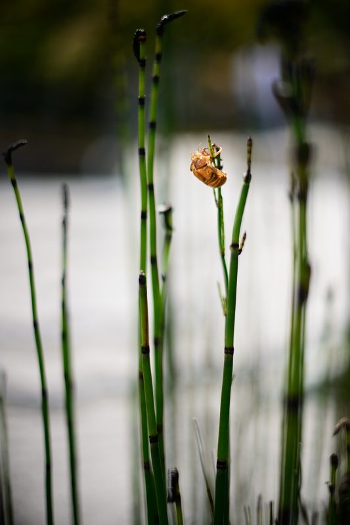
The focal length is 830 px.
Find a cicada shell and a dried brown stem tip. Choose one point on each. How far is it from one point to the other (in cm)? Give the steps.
Cicada shell: at (207, 168), depth: about 50.5 cm
Dried brown stem tip: at (136, 42), depth: about 50.5 cm
Gap in the image plane: about 8.8 cm
Depth gap = 50.5 - 50.5 = 0.0 cm
Distance = sqrt(gap in the image plane^2 + depth gap^2) = sqrt(8.8^2 + 0.0^2) = 8.8 cm
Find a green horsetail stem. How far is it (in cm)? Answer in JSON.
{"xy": [154, 230], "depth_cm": 55.7}
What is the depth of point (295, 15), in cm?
66.1
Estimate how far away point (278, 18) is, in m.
0.652
